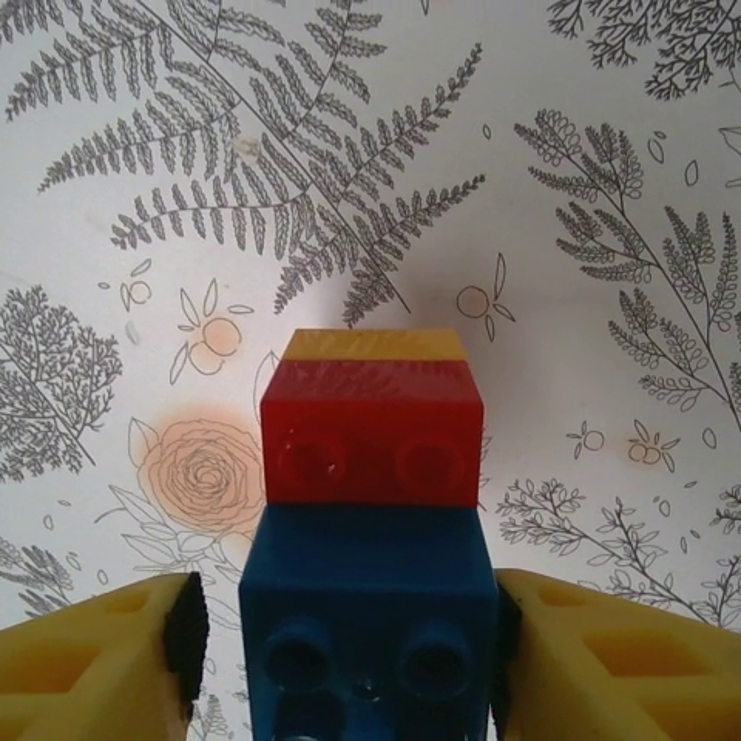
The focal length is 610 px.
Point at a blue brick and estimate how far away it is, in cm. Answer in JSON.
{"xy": [369, 602], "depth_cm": 7.5}
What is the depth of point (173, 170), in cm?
14.9
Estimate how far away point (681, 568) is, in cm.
17.6
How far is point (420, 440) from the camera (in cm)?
8.5
